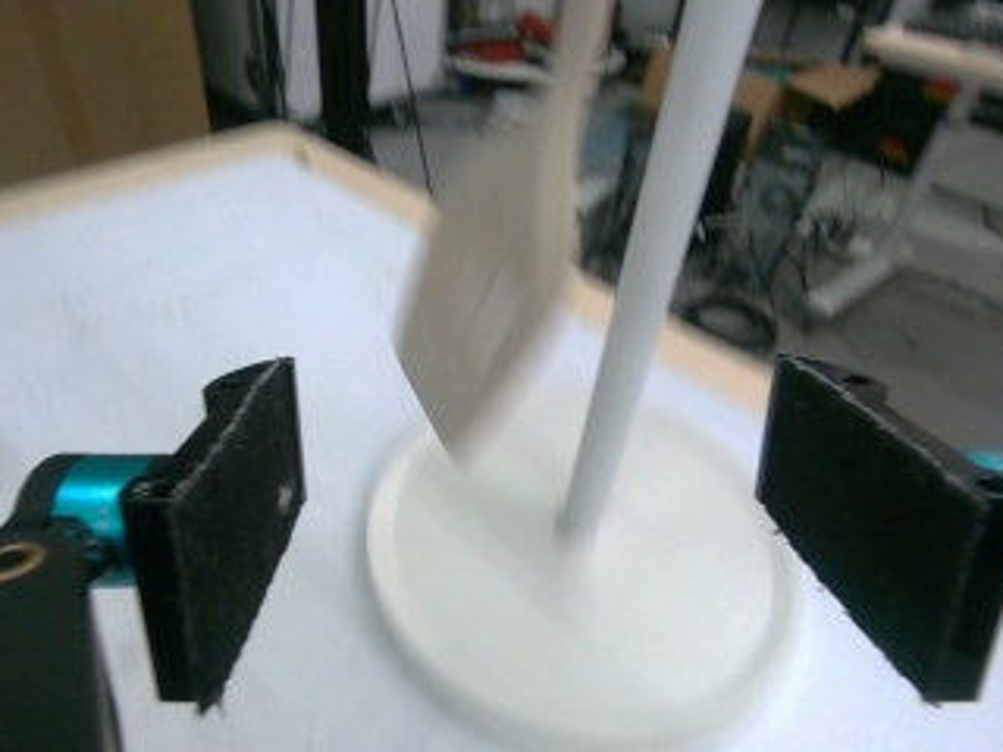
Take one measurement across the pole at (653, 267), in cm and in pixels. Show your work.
Real size ≈ 1.9 cm
Endpoints: (625, 259), (679, 275)
Size in pixels = √((679 - 625)² + (275 - 259)²) = 56 px
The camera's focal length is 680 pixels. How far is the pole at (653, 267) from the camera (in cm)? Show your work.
Depth = focal length · real size / size in pixels = 680 · 1.9 / 56 = 23.1 cm
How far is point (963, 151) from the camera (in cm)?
151.5
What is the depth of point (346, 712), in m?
0.268
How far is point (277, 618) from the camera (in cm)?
29.6
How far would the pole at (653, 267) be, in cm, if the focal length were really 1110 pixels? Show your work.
Depth = focal length · real size / size in pixels = 1110 · 1.9 / 56 = 37.7 cm
